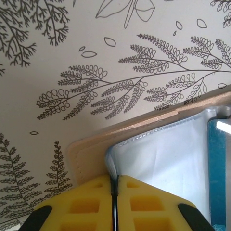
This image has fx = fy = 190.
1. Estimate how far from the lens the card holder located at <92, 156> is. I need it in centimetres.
8.9
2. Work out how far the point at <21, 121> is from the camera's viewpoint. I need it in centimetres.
7.4
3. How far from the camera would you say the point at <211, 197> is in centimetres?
12.1
